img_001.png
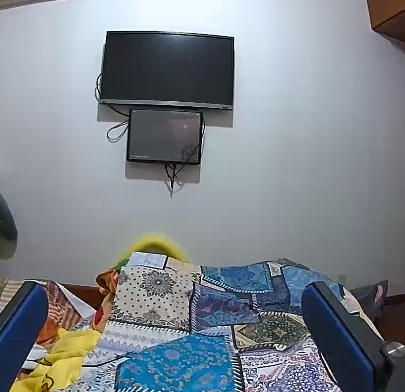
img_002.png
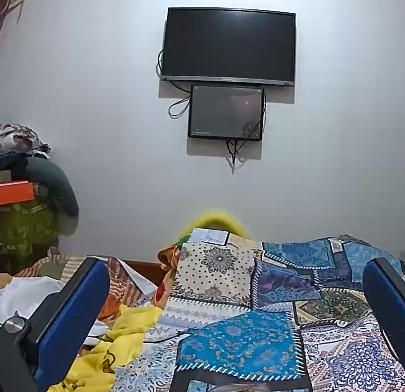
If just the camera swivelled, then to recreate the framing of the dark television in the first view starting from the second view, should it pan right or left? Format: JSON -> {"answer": "right"}
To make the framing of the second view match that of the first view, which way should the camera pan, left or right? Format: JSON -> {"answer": "right"}
